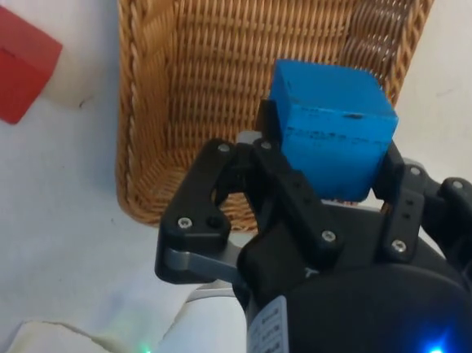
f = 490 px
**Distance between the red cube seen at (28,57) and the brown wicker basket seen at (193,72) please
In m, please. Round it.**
0.11 m

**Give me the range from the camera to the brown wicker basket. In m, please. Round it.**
0.37 m

